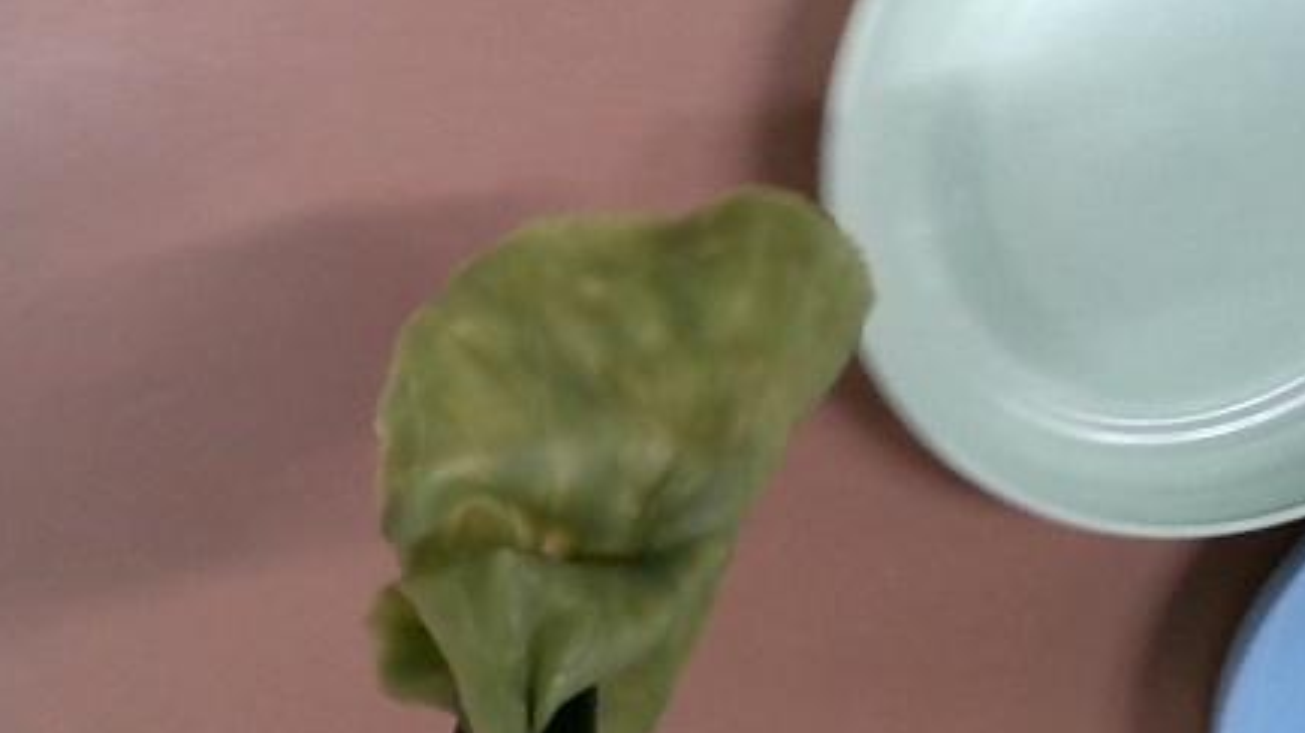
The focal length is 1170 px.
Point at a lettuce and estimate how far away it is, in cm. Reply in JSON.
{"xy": [601, 463], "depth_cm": 15.6}
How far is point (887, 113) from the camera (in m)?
0.271
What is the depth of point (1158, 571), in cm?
32.5
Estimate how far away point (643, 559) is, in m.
0.158
